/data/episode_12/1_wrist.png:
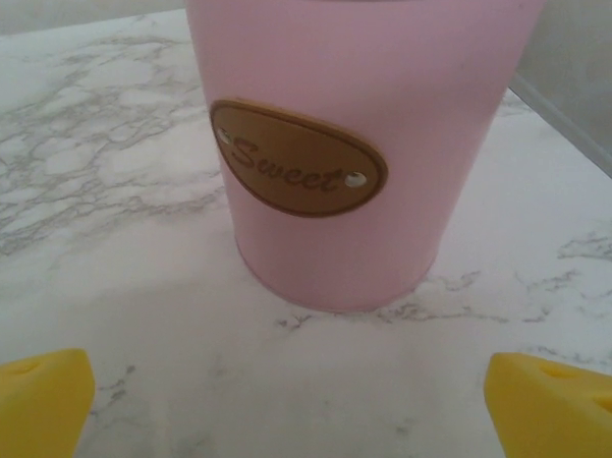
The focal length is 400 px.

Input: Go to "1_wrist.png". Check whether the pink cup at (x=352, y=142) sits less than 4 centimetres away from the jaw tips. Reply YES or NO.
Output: NO
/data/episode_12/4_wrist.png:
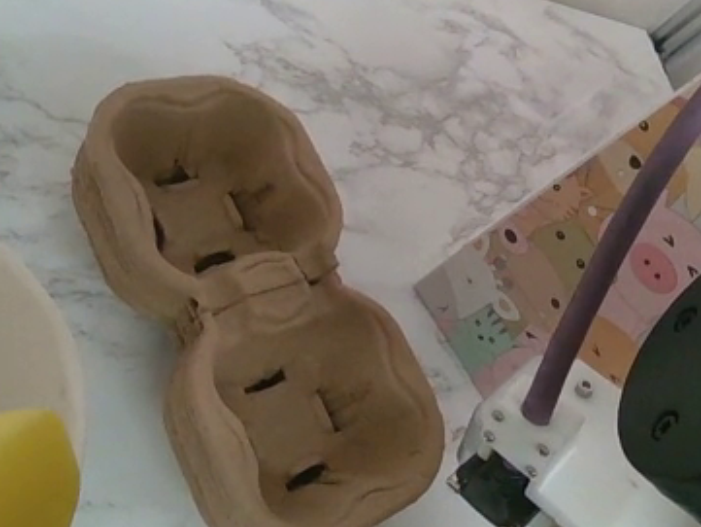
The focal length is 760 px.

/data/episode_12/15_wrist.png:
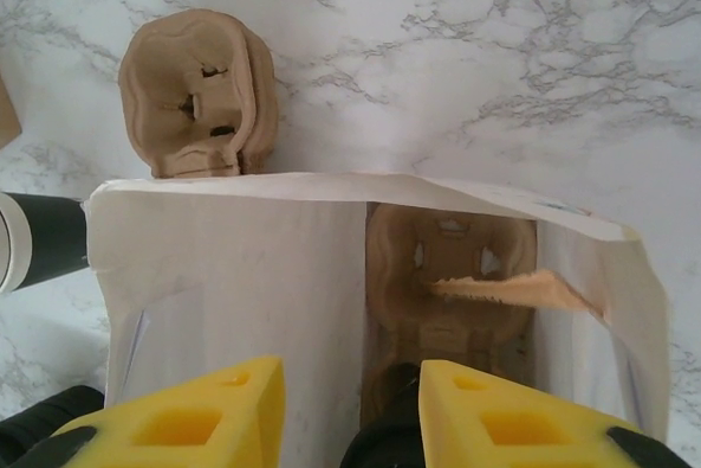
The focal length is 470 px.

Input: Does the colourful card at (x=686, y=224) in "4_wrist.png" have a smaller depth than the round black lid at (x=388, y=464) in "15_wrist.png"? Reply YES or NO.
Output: NO
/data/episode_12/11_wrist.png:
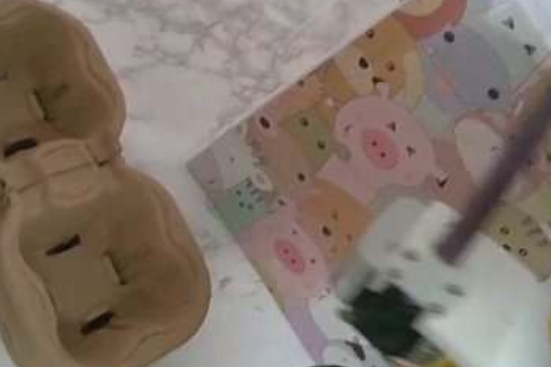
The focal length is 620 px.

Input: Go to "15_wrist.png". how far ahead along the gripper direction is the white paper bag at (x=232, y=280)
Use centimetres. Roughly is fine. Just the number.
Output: 6
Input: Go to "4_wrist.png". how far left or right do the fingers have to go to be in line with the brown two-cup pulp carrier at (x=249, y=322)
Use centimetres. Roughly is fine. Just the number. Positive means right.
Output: -9
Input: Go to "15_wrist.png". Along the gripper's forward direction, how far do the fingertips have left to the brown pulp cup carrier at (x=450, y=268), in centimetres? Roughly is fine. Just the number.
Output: 22
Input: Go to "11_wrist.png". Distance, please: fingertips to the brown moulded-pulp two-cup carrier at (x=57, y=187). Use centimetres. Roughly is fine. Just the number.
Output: 24
